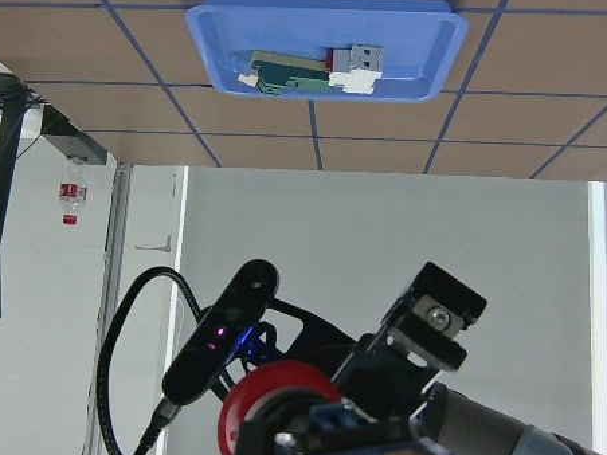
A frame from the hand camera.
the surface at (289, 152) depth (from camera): 1.33 m.
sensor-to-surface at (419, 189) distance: 2.49 m.
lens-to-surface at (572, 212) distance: 2.44 m.
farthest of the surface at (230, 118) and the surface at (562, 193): The surface at (562, 193).
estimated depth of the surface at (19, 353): 2.57 m.
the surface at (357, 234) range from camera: 2.49 m.
